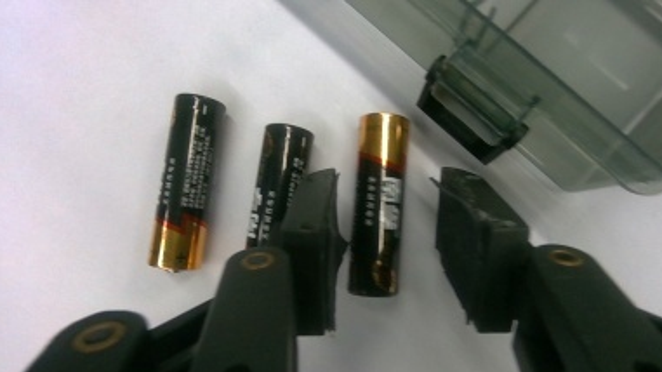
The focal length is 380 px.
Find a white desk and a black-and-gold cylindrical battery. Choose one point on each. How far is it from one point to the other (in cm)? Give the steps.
White desk: at (79, 86), depth ≈ 12.0 cm
Black-and-gold cylindrical battery: at (379, 202), depth ≈ 10.2 cm
Difference in the image plane ≈ 10.3 cm
Depth difference = 12.0 - 10.2 = 1.8 cm
Distance = sqrt(difference in the image plane^2 + depth difference^2) = sqrt(10.3^2 + 1.8^2) = 10.5 cm
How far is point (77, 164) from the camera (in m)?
0.119
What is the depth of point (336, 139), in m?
0.115
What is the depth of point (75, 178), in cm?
11.9
